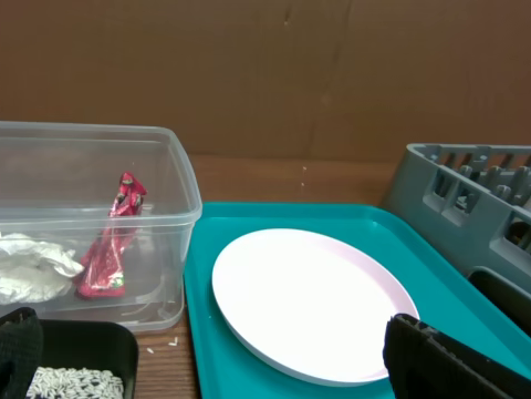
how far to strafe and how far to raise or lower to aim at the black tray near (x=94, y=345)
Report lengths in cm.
8 cm left and 13 cm down

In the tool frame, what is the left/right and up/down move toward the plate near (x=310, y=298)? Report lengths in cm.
9 cm right and 16 cm down

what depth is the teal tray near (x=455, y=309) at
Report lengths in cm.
roughly 36 cm

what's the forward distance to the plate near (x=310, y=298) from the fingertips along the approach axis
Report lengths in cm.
roughly 19 cm

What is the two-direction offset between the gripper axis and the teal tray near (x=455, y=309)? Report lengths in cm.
24 cm right and 19 cm down

